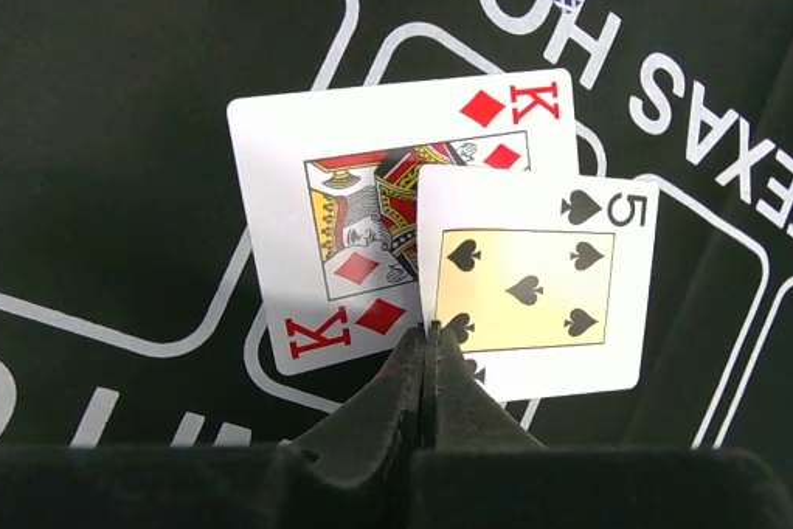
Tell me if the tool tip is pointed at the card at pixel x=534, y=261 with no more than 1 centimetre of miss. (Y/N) N
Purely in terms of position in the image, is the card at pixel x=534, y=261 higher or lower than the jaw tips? higher
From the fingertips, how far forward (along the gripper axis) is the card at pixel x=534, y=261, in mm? 22 millimetres
